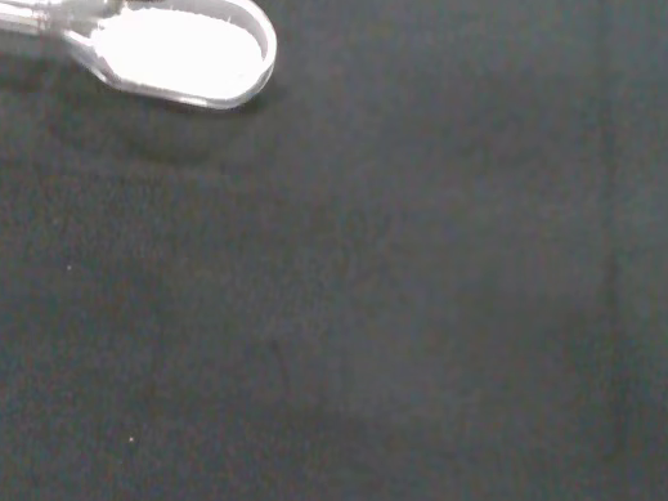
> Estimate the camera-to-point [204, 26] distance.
251 mm
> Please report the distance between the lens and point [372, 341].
209 mm
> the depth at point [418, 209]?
230 mm
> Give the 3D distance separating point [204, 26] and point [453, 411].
143 mm
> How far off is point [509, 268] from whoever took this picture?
223 mm
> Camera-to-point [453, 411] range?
202 mm
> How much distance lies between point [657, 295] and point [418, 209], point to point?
70 mm
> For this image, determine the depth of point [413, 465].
194 mm
